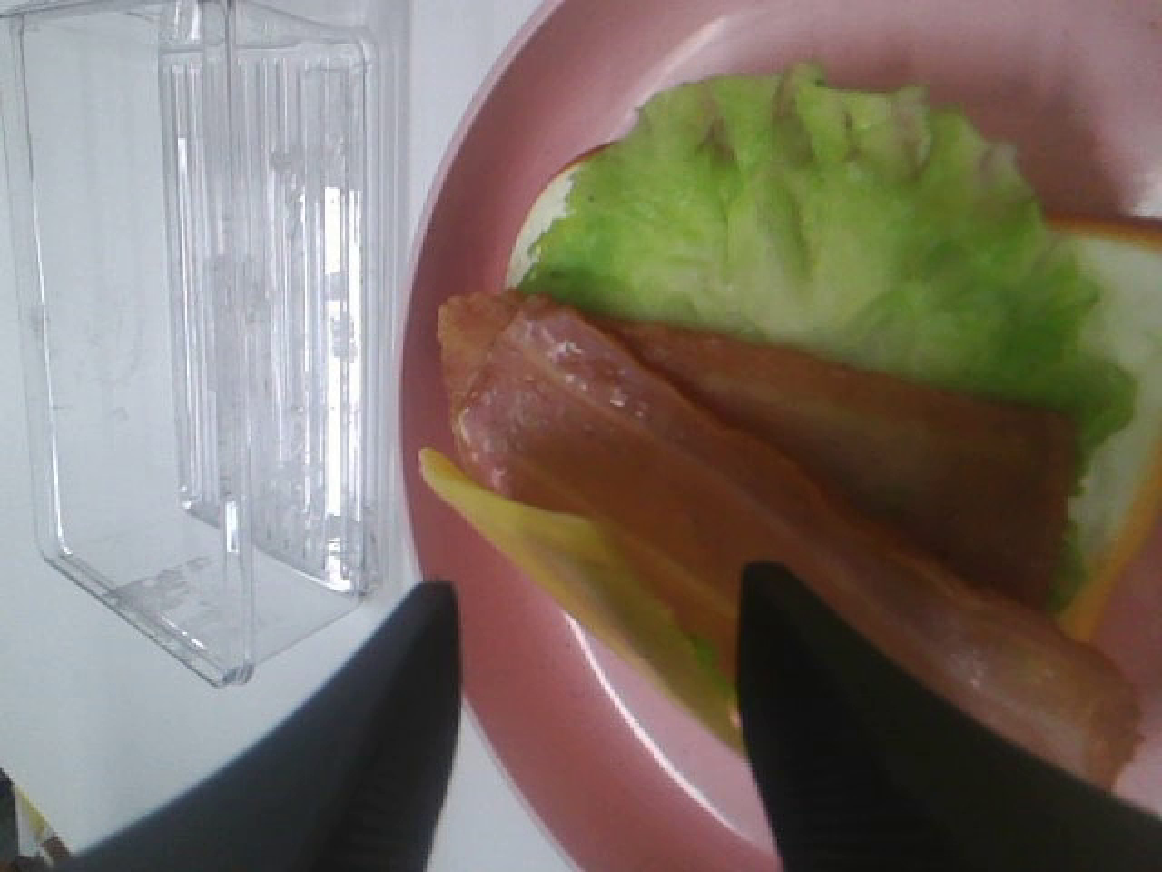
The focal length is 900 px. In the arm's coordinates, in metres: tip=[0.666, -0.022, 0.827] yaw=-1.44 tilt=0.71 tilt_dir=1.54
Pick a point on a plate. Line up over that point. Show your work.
Plate: at (1059, 77)
Spot straight below the gripper: (754, 533)
Gap right in the picture: about 0.030 m
Gap up in the picture: about 0.074 m
Picture right, in the arm's axes = (cos(yaw), sin(yaw)) = (cos(-1.44), sin(-1.44)) = (0.130, -0.991)
Picture up, in the arm's axes = (-sin(yaw), cos(yaw)) = (0.991, 0.130)
Move = gap right * picture right + gap up * picture up = 0.030 * (0.130, -0.991) + 0.074 * (0.991, 0.130) = (0.077, -0.020) m
Goal = tip + move = (0.666, -0.022) + (0.077, -0.020) = (0.743, -0.042) m
Length of the move = sqrt(0.077^2 + (-0.020)^2) = 0.080 m
Lined up already (within 0.02 m)? 0.080 >= 0.02, so no
